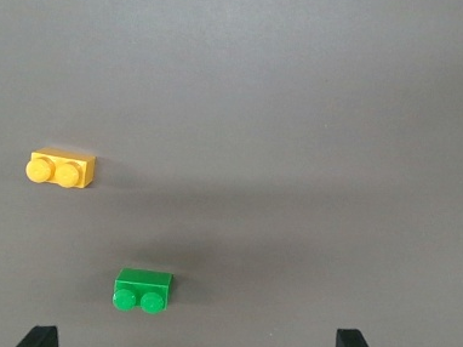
(1) Would pushing the green two-stud brick at pixel (143,289) to the left, as seen from the camera, move it toward the yellow block at pixel (68,169)?
Solution: Yes
(2) For a vector drawn from the green two-stud brick at pixel (143,289) to the yellow block at pixel (68,169) in image coordinates, does its horizontal component point left or right?
Solution: Left
